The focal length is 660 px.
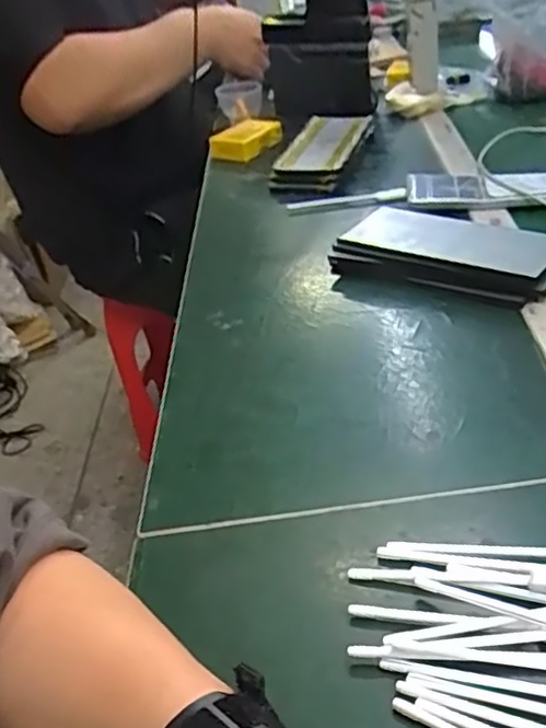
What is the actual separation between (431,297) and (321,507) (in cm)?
27.2

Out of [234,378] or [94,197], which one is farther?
[94,197]

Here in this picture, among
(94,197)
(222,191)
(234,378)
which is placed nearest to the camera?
(234,378)

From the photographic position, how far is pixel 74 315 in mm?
2192

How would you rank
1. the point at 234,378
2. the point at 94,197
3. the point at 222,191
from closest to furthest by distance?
1. the point at 234,378
2. the point at 222,191
3. the point at 94,197

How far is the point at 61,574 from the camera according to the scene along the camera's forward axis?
1.043ft

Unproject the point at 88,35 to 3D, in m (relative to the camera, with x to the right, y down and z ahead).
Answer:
(-0.230, -0.415, 1.127)

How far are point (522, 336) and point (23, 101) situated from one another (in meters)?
0.894

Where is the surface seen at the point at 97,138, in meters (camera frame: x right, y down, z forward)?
(-0.255, -0.323, 1.260)

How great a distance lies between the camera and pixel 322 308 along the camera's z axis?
627mm

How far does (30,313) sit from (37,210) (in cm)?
86.2

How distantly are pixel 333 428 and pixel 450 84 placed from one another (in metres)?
0.862

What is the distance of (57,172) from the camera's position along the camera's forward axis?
51.95 inches

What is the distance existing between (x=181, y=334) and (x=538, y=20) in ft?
2.694

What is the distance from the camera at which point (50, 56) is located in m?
1.129

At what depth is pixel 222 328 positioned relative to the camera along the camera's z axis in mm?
621

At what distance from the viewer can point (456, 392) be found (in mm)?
488

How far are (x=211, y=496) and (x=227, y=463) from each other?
0.093 feet

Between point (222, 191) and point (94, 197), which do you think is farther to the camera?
point (94, 197)

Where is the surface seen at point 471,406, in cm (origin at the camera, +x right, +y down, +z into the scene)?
(14.6, 3.4, 47.2)

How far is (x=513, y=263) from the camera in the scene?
569 millimetres

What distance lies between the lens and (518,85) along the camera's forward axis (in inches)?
41.34
